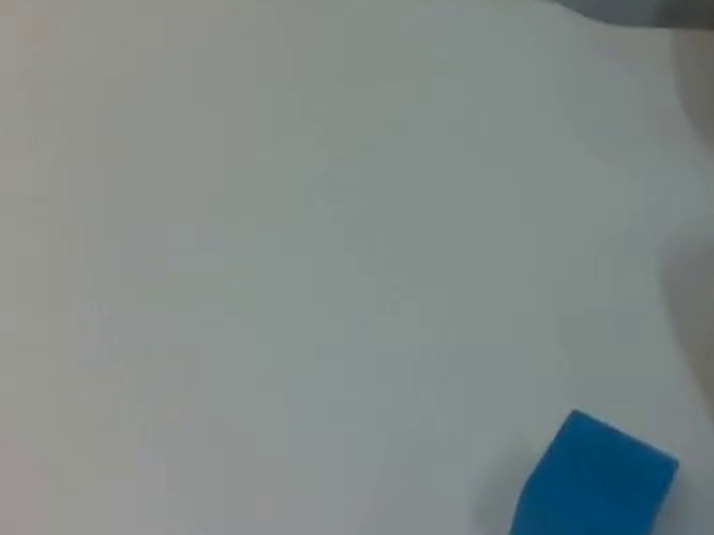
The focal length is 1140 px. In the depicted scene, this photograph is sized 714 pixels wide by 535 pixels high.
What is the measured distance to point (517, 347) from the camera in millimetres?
550

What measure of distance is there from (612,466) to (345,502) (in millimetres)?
115

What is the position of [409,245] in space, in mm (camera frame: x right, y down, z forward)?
(27, -12, 595)

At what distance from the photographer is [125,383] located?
52.5cm

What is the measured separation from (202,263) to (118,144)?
0.10 metres

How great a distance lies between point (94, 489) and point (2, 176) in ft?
0.67

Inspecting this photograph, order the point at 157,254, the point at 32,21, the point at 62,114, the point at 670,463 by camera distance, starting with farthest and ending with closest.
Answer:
the point at 32,21
the point at 62,114
the point at 157,254
the point at 670,463

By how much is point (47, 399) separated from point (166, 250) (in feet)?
0.34

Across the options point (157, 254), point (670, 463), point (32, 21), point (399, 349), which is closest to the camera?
point (670, 463)

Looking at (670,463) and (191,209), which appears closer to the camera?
(670,463)

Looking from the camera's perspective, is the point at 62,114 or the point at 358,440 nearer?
the point at 358,440

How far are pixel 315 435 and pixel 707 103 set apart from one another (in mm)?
341

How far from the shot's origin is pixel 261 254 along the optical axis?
586 mm

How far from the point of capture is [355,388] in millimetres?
529

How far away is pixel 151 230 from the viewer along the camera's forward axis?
1.946 ft

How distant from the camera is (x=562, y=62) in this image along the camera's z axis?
71.2cm

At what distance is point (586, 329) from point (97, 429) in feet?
0.77

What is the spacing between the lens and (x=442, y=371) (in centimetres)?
53.8

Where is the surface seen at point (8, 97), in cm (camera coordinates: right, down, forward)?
(-19.2, -9.4, 65.9)

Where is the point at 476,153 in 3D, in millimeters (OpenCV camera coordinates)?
(68, -65, 648)

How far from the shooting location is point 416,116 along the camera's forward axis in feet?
2.19

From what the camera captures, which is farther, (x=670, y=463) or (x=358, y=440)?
(x=358, y=440)

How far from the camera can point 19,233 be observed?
0.59 metres
